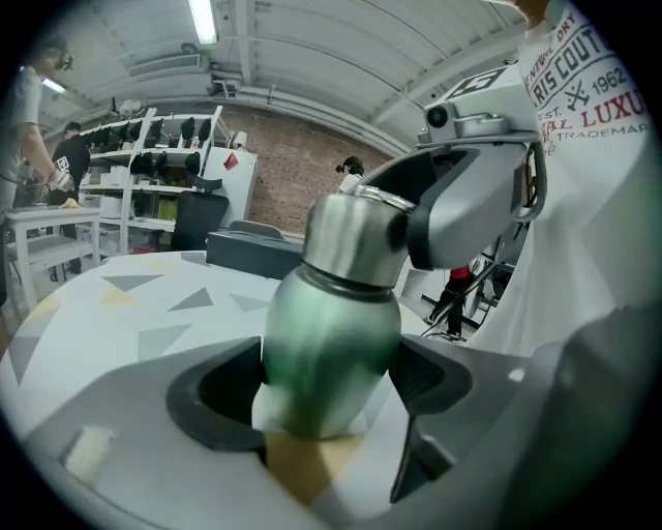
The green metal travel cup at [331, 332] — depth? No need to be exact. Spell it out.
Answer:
seventy-six millimetres
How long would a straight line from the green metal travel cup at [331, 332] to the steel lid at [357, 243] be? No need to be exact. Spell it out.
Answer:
forty-seven millimetres
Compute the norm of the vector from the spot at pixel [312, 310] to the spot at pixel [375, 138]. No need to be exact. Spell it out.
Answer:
two thousand nine hundred thirty-seven millimetres
